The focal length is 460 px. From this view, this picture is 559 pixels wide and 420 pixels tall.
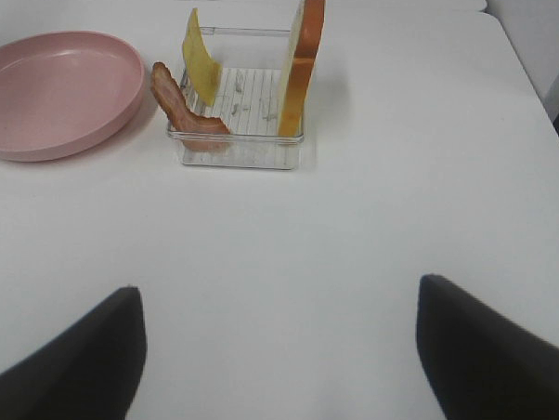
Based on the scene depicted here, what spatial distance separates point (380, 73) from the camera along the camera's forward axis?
1.885ft

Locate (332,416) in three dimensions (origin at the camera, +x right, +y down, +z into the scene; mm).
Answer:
(37, 143, 330)

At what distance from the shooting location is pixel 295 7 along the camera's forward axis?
0.67 meters

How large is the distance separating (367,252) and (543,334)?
0.481 feet

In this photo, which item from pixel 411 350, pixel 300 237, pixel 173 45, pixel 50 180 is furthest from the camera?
pixel 173 45

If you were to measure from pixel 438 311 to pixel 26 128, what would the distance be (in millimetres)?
506

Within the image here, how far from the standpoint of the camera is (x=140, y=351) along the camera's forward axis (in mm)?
116

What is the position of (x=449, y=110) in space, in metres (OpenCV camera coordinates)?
(0.195, -0.115, 0.533)

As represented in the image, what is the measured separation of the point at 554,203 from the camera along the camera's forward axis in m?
0.45

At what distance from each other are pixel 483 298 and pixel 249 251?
0.20m

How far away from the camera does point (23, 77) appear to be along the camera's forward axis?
21.48 inches

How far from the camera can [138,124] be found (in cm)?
51.0

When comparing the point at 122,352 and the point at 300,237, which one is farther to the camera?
the point at 300,237

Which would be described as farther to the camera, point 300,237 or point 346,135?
point 346,135

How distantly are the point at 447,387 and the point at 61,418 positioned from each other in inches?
3.10

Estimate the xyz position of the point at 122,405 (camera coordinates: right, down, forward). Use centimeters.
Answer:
(-3.5, 4.3, 10.4)

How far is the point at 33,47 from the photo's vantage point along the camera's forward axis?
560 mm

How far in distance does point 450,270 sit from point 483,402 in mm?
331

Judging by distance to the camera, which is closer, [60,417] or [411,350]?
[60,417]

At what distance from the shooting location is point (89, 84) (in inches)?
21.37

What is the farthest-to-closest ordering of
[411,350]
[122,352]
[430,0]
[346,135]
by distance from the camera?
[430,0] → [346,135] → [411,350] → [122,352]

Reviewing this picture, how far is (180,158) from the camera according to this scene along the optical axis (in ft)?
1.54

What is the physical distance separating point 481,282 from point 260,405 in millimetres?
208
